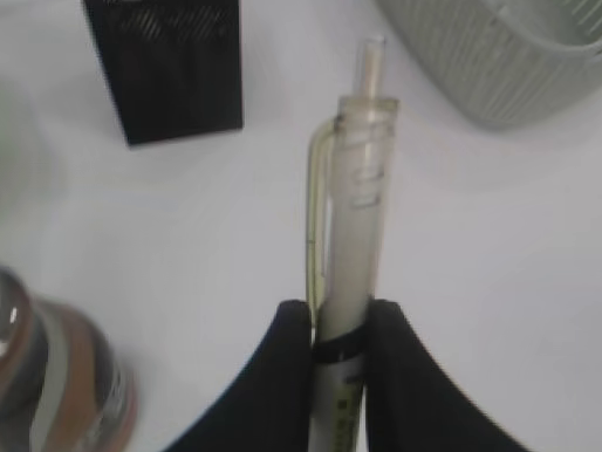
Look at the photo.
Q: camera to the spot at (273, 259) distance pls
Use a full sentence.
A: The spot at (273, 259) lies at roughly 32.9 centimetres from the camera.
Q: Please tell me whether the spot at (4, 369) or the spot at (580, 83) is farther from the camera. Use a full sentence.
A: Between the spot at (4, 369) and the spot at (580, 83), the more distant from the lens is the spot at (580, 83).
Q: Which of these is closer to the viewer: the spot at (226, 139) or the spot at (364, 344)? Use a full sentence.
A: Looking at the spot at (226, 139) and the spot at (364, 344), what sits nearer the lens is the spot at (364, 344).
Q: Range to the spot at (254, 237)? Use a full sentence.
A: From the viewpoint of this photo, the spot at (254, 237) is 33.4 centimetres away.
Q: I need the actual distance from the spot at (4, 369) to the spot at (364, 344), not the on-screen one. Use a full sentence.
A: The estimated distance from the spot at (364, 344) to the spot at (4, 369) is 11.4 centimetres.
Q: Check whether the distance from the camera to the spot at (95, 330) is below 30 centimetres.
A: Yes.
